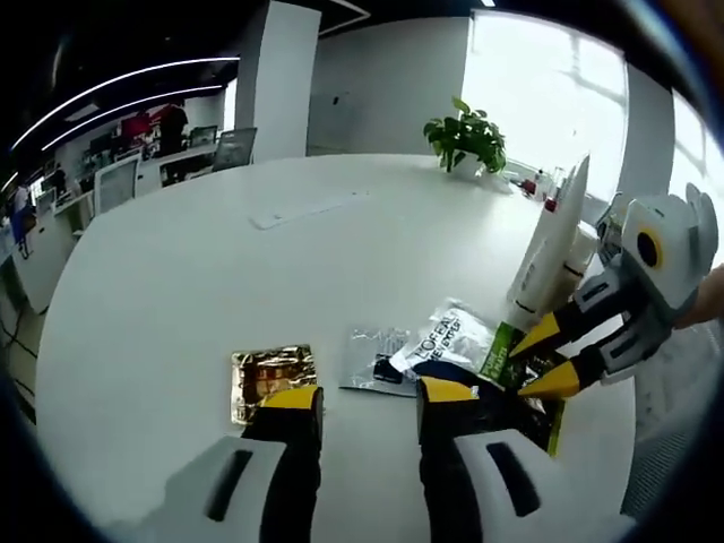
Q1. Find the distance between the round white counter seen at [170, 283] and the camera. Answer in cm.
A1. The camera is 21.4 cm from the round white counter seen at [170, 283].

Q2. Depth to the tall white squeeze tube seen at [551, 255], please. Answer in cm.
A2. Maybe 15.9 cm.

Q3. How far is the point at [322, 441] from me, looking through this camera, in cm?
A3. I'd say 11.8 cm.

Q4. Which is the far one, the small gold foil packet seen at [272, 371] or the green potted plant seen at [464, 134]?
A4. The green potted plant.

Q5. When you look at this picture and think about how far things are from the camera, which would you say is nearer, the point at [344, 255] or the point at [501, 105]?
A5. The point at [344, 255], by the look of it.

